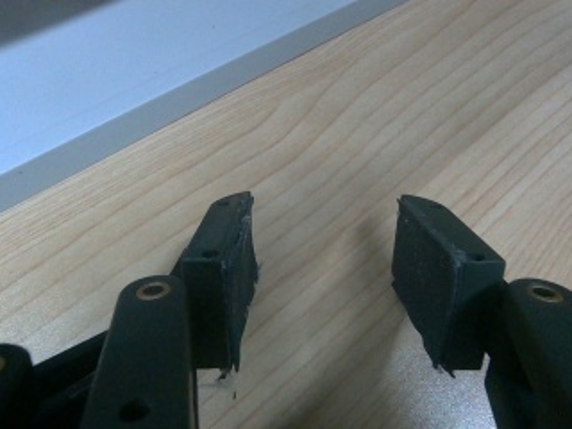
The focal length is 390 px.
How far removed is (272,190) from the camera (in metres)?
0.121

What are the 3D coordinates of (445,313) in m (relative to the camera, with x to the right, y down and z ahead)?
(0.030, 0.018, 0.072)

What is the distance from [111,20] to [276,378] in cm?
14.3

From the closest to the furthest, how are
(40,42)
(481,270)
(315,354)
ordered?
1. (481,270)
2. (315,354)
3. (40,42)

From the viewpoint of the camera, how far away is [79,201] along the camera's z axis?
117 mm

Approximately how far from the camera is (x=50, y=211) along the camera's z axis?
0.115 meters

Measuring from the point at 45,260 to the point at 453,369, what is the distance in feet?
0.348

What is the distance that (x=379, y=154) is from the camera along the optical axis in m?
0.129

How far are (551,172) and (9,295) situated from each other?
0.167 metres

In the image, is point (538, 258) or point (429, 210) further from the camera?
point (538, 258)

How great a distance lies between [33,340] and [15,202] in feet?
0.143

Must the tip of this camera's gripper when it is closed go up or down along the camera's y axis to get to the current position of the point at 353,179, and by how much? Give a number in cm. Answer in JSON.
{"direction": "up", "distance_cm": 1.8}

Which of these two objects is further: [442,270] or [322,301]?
[322,301]

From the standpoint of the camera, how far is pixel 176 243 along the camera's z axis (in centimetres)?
11.1

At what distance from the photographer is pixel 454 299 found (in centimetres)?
7.0

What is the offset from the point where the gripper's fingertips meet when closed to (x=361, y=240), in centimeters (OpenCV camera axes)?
(1.1, 0.1, 0.1)

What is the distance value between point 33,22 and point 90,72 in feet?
0.126

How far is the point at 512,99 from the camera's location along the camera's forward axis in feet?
0.471

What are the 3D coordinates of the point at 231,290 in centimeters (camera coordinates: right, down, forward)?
(-1.0, 1.4, 7.2)

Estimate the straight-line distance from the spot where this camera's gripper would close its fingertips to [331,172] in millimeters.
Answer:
24

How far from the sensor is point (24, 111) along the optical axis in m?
0.127

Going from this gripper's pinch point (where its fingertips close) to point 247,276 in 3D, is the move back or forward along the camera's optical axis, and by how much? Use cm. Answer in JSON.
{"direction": "back", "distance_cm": 2.8}

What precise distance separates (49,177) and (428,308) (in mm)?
113

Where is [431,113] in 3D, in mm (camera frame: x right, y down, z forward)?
(53, -36, 139)

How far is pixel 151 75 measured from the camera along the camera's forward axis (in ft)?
0.441

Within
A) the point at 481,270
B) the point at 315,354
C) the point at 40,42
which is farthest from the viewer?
the point at 40,42
